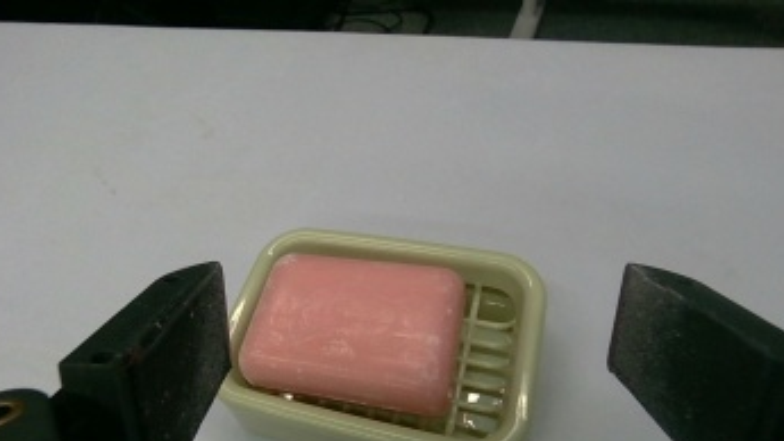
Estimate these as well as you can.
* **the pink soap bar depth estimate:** 7 inches
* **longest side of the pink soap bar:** 3 inches
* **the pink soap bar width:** 2 inches
